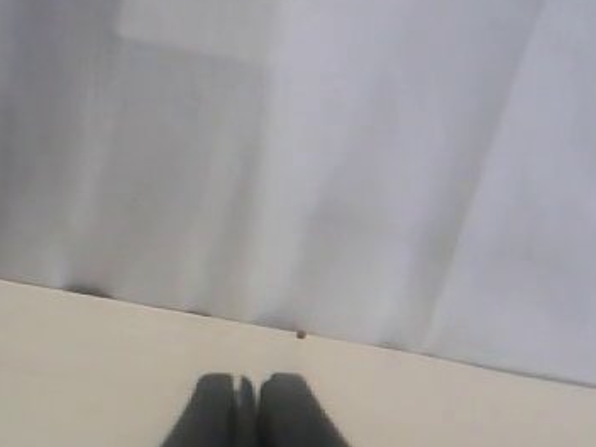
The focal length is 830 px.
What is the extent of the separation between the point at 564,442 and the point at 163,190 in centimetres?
35.9

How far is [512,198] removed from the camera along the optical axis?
2.208 ft

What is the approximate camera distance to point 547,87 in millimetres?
647

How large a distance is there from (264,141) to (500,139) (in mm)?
182

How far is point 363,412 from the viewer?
1.979 ft

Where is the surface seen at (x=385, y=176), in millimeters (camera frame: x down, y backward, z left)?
(-36, -659, -68)

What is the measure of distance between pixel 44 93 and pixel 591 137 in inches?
16.51

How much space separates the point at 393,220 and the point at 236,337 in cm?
15.7

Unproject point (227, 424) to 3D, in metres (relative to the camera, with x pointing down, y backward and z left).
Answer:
(0.024, -0.097, 0.008)

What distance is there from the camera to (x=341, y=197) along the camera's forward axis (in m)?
0.661

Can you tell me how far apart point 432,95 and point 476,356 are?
230mm

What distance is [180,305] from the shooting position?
683 millimetres

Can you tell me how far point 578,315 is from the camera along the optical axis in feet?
2.336

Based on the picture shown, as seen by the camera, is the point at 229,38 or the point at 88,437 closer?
the point at 88,437

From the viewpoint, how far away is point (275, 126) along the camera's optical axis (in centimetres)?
63.9

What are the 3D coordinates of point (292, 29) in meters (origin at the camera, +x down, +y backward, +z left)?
(-0.142, -0.617, 0.005)

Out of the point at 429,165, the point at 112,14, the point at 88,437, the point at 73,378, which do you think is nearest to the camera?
the point at 88,437

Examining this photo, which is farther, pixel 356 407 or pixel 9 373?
pixel 356 407

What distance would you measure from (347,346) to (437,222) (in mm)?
127

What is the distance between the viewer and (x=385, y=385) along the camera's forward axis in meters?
0.649

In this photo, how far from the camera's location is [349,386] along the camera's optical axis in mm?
633

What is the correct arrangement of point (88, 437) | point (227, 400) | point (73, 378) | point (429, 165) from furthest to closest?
point (429, 165), point (73, 378), point (88, 437), point (227, 400)

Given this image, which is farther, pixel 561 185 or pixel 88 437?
pixel 561 185
